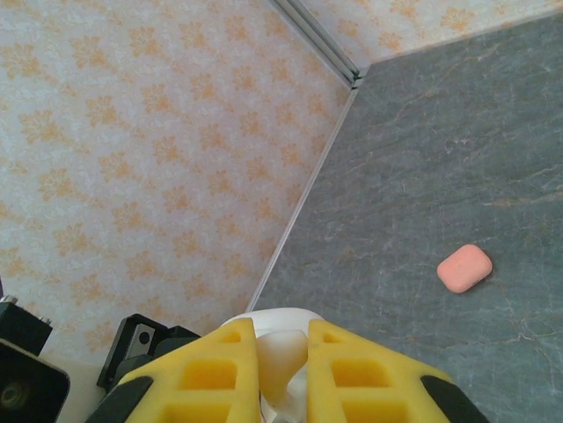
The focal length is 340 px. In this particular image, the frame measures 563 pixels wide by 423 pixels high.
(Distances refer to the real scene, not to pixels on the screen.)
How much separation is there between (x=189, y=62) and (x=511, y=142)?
1.825 feet

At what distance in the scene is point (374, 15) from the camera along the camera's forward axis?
0.676m

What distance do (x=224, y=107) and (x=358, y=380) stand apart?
0.690 metres

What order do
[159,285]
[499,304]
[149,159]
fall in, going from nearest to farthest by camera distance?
[499,304]
[149,159]
[159,285]

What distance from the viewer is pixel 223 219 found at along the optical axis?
73.3cm

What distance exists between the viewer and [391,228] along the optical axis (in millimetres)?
541

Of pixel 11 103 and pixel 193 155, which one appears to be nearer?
pixel 11 103

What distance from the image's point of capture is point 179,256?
68.9cm

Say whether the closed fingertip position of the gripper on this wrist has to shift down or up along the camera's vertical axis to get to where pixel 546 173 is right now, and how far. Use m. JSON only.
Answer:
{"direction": "up", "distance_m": 0.078}

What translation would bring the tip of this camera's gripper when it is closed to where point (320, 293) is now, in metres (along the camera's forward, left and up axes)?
(0.493, -0.060, -0.109)

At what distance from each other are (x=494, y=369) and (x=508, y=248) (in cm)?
13.7

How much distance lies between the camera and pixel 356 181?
64.8cm

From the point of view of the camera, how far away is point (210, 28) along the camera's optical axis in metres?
0.664

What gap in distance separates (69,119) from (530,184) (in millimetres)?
676

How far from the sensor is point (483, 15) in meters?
0.569

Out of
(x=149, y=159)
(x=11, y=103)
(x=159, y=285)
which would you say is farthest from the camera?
(x=159, y=285)

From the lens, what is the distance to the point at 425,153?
0.559 meters

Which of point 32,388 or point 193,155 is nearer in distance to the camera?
point 32,388

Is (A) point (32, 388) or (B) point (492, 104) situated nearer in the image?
(A) point (32, 388)

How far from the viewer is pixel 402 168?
0.580 meters

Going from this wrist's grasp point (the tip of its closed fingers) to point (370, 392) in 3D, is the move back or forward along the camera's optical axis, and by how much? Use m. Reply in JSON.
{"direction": "back", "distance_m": 0.035}

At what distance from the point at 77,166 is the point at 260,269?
0.428 meters

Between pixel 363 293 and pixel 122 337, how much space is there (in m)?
0.411

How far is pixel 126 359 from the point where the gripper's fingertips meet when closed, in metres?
0.112

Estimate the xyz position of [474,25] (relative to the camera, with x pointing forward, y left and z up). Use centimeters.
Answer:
(59.3, -33.0, 31.7)

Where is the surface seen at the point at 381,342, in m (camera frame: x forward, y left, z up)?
(0.467, -0.131, -0.182)

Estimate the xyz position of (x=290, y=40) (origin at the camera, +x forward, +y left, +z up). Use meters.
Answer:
(0.767, -0.013, 0.377)
